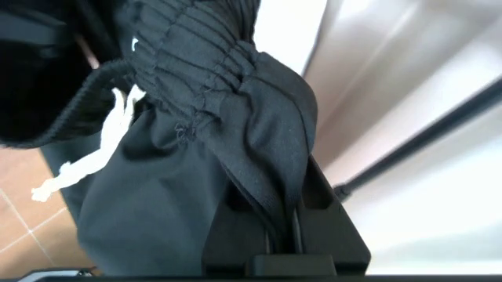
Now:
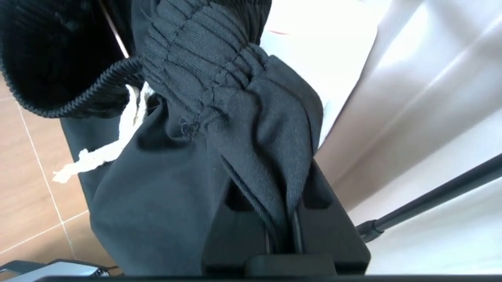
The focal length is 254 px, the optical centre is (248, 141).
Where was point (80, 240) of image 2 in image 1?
[54, 246]
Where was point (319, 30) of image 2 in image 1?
out of view
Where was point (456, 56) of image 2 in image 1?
[412, 4]
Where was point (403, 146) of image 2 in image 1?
[368, 102]
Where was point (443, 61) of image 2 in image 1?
[401, 9]
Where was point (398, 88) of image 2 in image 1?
[359, 42]
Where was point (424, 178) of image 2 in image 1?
[390, 130]
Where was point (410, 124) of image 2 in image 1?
[373, 79]
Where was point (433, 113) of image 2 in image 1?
[394, 65]
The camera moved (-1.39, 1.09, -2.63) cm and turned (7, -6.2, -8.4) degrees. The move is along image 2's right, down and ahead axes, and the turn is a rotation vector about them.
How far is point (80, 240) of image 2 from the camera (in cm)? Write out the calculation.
In image 1: (54, 246)
Lens distortion: small
With the camera's turn undone = (54, 246) rotated by (-7, 6.2, 8.4) degrees = (71, 247)
Shift in x = 71 - 80 = -9 px, too small to triangulate
Depth by eye ≈ 99.3 cm
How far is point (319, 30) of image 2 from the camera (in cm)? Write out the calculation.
In image 1: out of view, so can't triangulate
Depth by eye ≈ 45.3 cm
